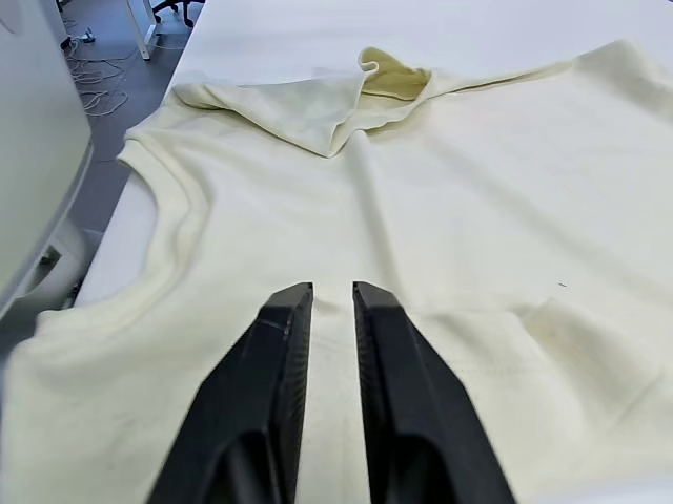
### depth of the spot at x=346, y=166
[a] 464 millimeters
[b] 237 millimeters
[b] 237 millimeters

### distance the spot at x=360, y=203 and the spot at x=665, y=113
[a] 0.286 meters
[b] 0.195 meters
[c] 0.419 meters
[a] 0.286 meters

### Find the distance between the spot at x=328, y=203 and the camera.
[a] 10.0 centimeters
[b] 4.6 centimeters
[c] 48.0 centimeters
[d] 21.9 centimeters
[d] 21.9 centimeters

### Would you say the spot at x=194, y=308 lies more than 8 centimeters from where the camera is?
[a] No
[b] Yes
[b] Yes

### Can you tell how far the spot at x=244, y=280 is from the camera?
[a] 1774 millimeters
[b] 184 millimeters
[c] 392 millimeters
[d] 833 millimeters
[b] 184 millimeters

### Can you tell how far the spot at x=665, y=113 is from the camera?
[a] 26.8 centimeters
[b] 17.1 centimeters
[a] 26.8 centimeters

